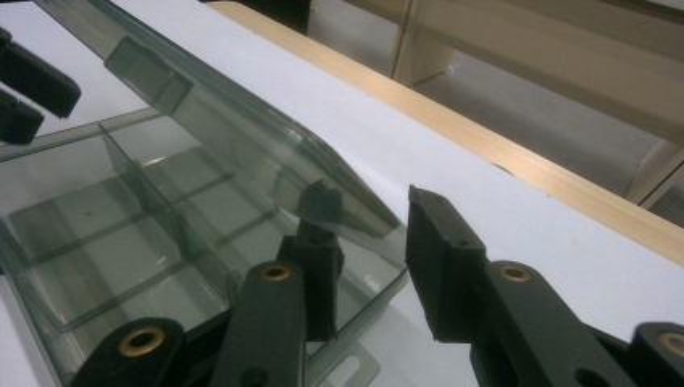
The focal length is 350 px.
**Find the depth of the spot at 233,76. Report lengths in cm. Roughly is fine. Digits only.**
37

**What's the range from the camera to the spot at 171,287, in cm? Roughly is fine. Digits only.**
18

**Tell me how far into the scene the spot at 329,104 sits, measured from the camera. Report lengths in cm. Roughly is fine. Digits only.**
35

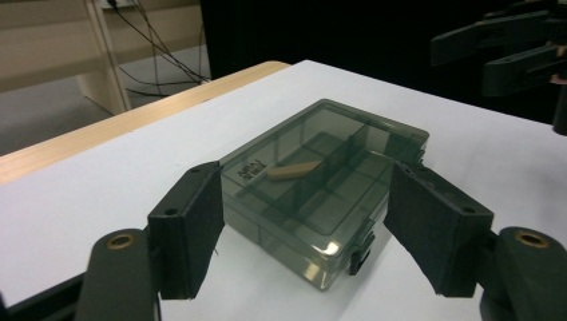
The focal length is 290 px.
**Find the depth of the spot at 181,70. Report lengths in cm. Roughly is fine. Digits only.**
215

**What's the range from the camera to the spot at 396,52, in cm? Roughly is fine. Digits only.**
86

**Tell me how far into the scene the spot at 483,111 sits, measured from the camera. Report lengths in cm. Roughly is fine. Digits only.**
46

